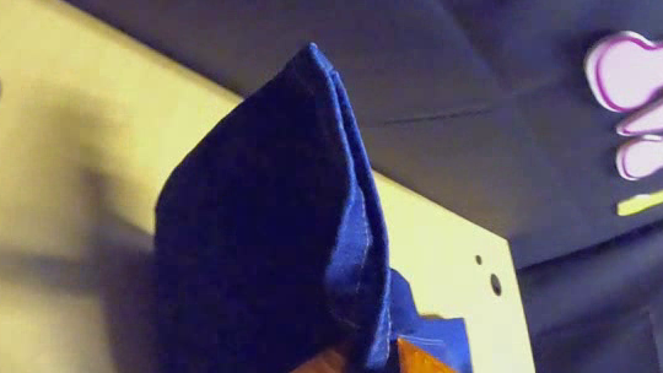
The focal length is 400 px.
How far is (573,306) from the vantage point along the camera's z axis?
0.867 meters

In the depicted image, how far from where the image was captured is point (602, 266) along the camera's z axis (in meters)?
0.821

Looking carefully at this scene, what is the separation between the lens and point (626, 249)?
0.781 m

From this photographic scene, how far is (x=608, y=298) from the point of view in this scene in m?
0.812
